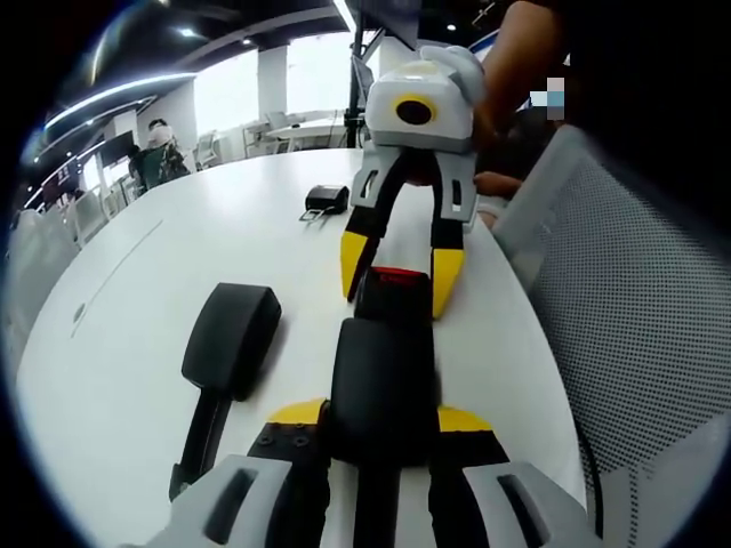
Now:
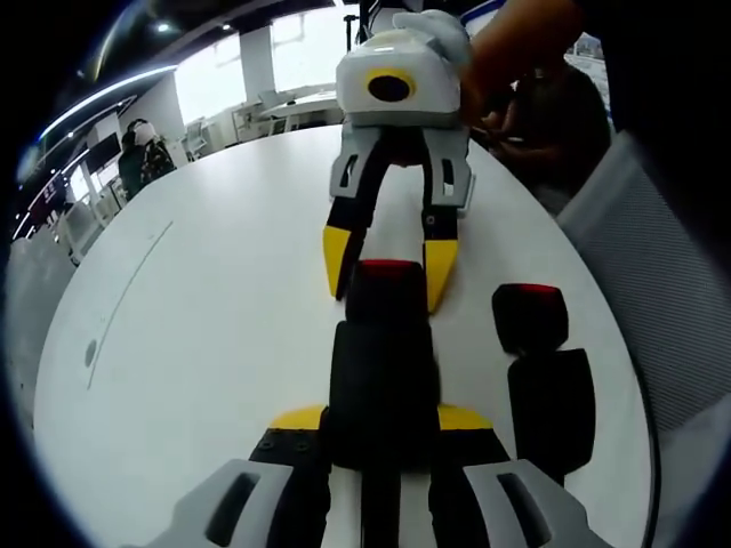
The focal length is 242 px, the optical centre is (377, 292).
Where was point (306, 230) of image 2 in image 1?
[250, 228]
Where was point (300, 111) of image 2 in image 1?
[305, 134]
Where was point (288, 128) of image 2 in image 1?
[291, 150]
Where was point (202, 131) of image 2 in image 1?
[213, 144]
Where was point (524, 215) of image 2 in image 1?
hidden
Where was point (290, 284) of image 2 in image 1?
[222, 264]
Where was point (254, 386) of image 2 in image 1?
[174, 326]
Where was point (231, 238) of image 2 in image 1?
[198, 232]
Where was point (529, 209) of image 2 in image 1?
hidden
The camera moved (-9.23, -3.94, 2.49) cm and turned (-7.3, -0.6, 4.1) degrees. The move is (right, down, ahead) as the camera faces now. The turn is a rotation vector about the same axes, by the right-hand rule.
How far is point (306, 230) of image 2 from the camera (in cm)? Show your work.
Match in image 1: (250, 228)
Lens distortion: too large to triangulate
Depth: about 23.2 cm
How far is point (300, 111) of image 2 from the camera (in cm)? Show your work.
Match in image 1: (305, 134)
Lens distortion: too large to triangulate
Depth: about 136.8 cm
